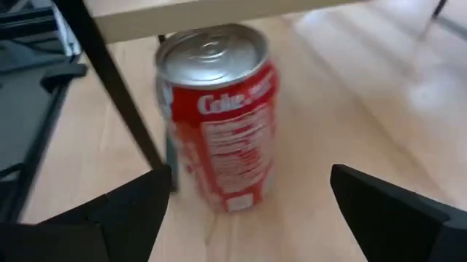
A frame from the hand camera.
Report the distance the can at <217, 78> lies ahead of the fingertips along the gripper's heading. Around 0.6cm.
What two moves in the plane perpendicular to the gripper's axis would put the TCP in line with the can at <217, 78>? Left 1.6cm / up 4.2cm.
